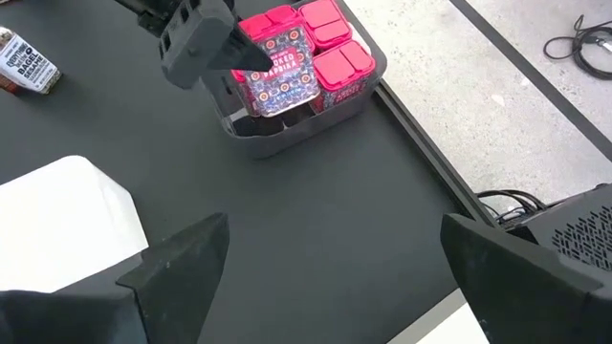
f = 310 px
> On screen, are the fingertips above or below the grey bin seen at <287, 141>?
below
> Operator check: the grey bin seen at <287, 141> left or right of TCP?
left
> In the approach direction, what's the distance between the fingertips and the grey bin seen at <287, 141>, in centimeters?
27.1
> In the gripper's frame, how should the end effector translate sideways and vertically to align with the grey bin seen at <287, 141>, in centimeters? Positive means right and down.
(-3.6, 4.1)
